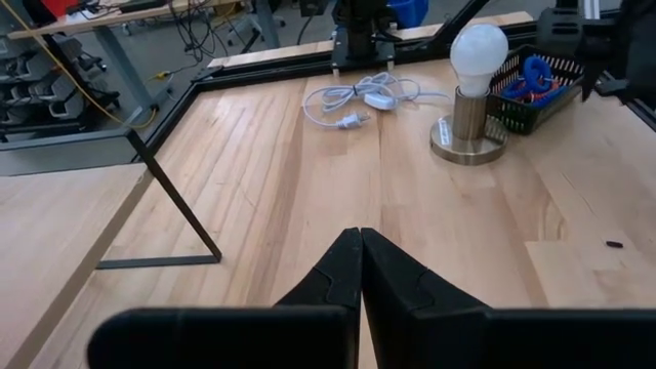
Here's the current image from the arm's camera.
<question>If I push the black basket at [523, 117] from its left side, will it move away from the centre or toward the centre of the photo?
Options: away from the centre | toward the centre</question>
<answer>away from the centre</answer>
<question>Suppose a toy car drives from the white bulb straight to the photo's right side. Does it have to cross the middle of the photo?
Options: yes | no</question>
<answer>no</answer>
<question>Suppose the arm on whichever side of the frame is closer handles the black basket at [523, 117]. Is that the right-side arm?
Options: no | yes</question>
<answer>yes</answer>
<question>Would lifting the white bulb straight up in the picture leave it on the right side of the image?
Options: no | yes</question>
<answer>yes</answer>
